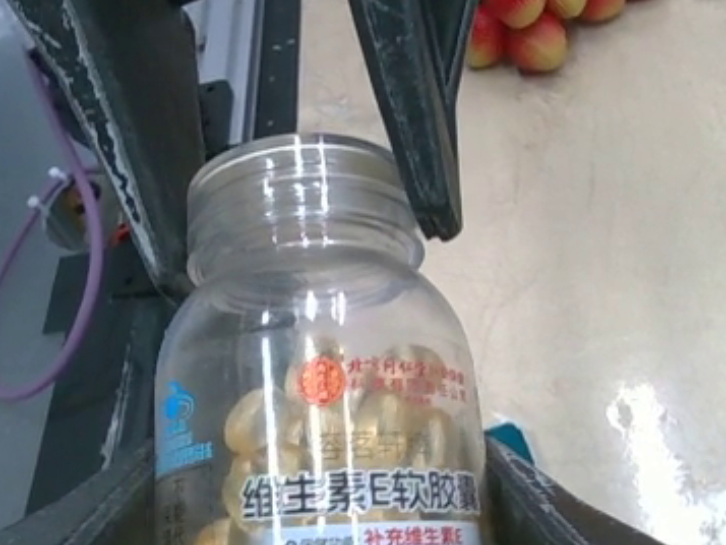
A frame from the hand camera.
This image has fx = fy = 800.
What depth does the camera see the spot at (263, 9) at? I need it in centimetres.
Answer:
Around 70.2 centimetres.
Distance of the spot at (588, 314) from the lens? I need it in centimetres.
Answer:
I'd say 43.1 centimetres.
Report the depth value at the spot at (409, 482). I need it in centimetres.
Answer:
That's 10.0 centimetres.
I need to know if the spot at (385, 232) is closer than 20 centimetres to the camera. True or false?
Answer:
True
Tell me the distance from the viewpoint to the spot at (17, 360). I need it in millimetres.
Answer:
499 millimetres.
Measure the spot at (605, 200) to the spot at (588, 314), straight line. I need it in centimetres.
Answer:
Straight line: 8.1 centimetres.
